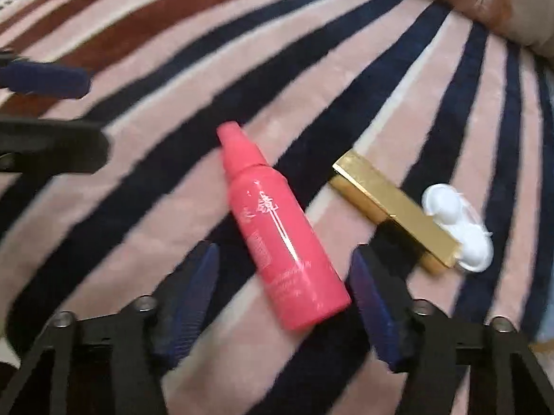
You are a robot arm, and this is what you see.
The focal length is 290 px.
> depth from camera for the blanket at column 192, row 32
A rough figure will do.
10 in
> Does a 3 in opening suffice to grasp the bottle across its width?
Yes
